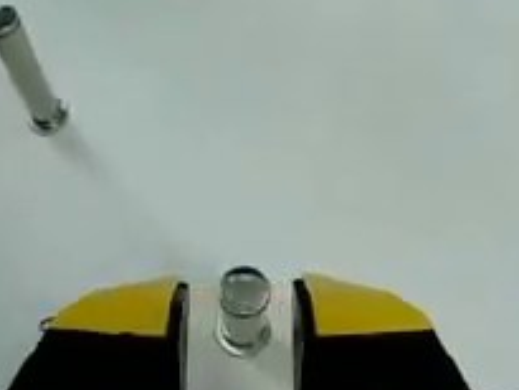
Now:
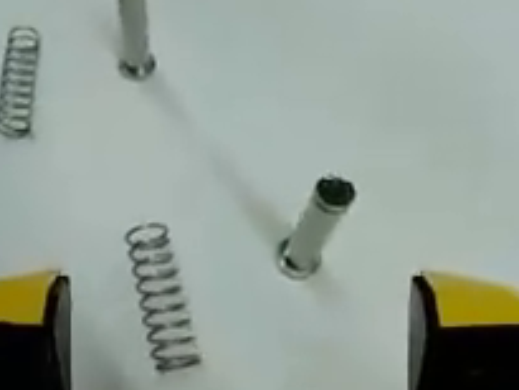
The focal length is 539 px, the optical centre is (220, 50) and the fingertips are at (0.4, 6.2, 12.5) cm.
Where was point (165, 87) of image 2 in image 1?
[79, 138]
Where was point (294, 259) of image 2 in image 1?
[229, 339]
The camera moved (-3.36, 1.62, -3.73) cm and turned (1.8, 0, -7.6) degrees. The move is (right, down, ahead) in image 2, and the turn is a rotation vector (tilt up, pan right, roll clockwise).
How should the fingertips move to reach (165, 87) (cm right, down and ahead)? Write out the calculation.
In image 1: (79, 138)
Lens distortion: small
Without the rotation = (79, 138) rotated by (-1.8, 0, 7.6) degrees = (67, 136)
Disparity in x = 67 - 165 = -98 px
Pixels from centre = 67 - 220 = -153 px
Depth = (focal length · move right - pixels from centre · move ahead) / disparity = (539 · (-3.36) - (-153) · (-3.73)) / (-98) = (-1811.04 - 570.69) / (-98) = -2381.73 / (-98) = 24.3 cm
Right of the camera = (x - centre x) · depth / focal length = (165 - 220) · 24.3 / 539 = -2.5 cm
Down from the camera = (y - centre y) · depth / focal length = (87 - 50) · 24.3 / 539 = 1.7 cm
Offset = (right, down, depth) - fingertips = (-2.5, 1.7, 24.3) - (0.4, 6.2, 12.5) = (-2.9, -4.5, 11.8) cm
Between the fingers? no
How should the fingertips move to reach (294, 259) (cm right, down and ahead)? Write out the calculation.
In image 1: (229, 339)
Lens distortion: large, but it mostly cancels out here
Without the rotation = (229, 339) rotated by (-1.8, 0, 7.6) degrees = (189, 360)
Disparity in x = 189 - 294 = -105 px
Pixels from centre = 189 - 220 = -31 px
Depth = (focal length · move right - pixels from centre · move ahead) / disparity = (539 · (-3.36) - (-31) · (-3.73)) / (-105) = (-1811.04 - 115.63) / (-105) = -1926.67 / (-105) = 18.3 cm
Right of the camera ≈ 2.7 cm
Down from the camera ≈ 7.6 cm
Offset = (right, down, depth) - fingertips = (2.7, 7.6, 18.3) - (0.4, 6.2, 12.5) = (2.3, 1.4, 5.8) cm
Between the fingers? no
